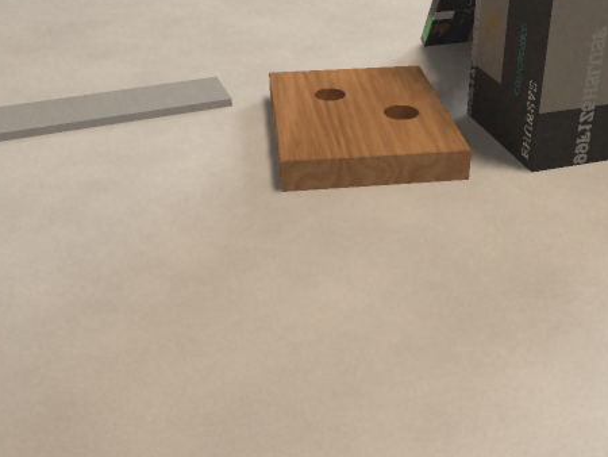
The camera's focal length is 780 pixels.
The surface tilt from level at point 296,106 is 0°.
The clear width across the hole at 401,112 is 1.5 cm.
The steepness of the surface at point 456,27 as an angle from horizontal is 62°.
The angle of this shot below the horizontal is 33°.
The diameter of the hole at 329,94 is 1.4 cm.
